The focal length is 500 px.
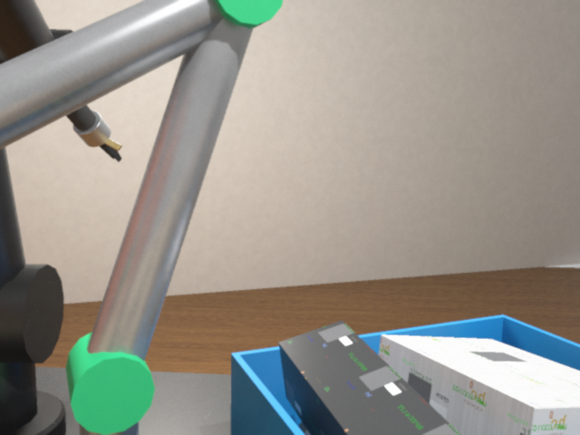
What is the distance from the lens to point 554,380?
493mm

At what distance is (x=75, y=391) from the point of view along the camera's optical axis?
0.321 meters

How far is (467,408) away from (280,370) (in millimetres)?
207

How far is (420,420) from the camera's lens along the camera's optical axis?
0.379 metres

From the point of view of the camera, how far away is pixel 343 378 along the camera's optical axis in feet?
1.412

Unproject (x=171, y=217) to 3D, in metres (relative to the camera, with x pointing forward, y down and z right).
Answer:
(0.343, 0.000, -0.081)

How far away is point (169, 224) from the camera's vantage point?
1.126ft

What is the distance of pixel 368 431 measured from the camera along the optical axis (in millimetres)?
373

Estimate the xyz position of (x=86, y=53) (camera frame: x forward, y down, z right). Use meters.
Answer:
(0.295, -0.097, -0.120)

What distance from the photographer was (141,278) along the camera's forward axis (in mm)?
340

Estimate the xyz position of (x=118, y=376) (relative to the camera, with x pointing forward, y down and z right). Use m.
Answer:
(0.332, 0.106, -0.114)

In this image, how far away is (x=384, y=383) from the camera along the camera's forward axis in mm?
419

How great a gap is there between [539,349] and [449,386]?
24.2 centimetres

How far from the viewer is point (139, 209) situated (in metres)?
0.345

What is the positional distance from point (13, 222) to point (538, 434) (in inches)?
20.52
